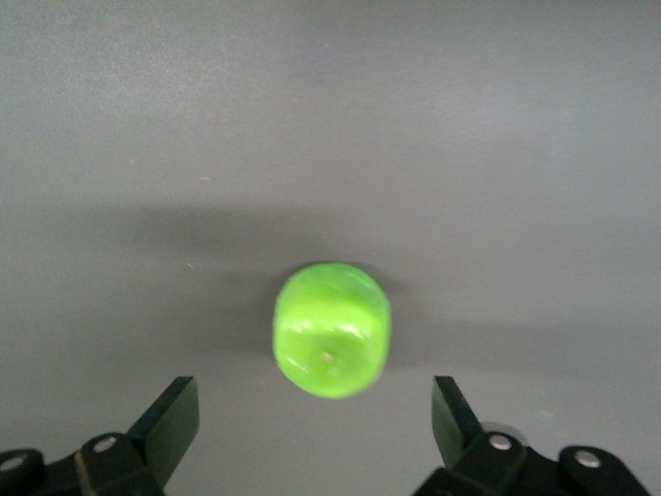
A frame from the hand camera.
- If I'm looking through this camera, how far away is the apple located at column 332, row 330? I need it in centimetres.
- about 21.0 centimetres
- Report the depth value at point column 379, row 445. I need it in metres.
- about 0.311 metres
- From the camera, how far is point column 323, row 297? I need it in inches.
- about 8.5 inches
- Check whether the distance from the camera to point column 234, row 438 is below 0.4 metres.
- yes
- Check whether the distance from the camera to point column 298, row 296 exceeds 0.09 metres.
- yes
